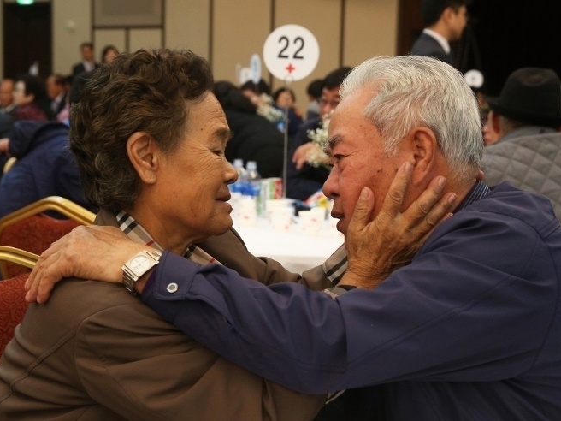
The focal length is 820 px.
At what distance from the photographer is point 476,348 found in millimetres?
1343

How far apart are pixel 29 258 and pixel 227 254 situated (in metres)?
0.48

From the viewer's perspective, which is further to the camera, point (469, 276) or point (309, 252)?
point (309, 252)

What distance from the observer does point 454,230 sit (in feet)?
4.71

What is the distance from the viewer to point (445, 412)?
4.71 feet

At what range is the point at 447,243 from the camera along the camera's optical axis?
4.63 feet

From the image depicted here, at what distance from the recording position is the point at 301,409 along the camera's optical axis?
1.37 meters

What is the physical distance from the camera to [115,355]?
133cm

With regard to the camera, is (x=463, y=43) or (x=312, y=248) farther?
(x=463, y=43)

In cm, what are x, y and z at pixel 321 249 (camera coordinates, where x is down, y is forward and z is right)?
(16, 344, 17)

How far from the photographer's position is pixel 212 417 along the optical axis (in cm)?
133

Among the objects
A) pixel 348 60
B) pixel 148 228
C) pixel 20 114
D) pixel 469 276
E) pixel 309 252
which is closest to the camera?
pixel 469 276

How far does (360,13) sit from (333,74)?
8689mm

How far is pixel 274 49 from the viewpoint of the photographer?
482cm

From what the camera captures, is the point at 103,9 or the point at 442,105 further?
the point at 103,9

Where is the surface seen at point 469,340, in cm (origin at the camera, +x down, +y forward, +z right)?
(21, 133, 31)

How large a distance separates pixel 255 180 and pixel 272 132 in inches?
74.0

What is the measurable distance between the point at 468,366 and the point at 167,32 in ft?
47.5

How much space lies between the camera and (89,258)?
1.40 metres

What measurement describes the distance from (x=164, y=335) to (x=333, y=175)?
1.66ft

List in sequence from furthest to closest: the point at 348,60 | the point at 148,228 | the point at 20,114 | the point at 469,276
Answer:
the point at 348,60
the point at 20,114
the point at 148,228
the point at 469,276

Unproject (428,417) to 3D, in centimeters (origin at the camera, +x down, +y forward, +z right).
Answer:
(37, 145, 26)

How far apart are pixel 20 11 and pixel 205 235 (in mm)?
16278
